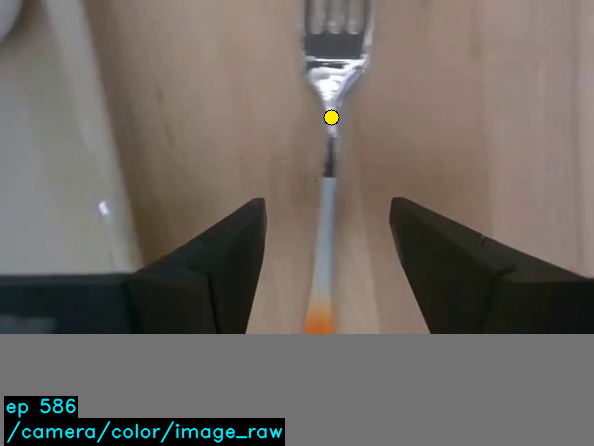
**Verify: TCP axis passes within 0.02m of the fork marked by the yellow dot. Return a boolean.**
False

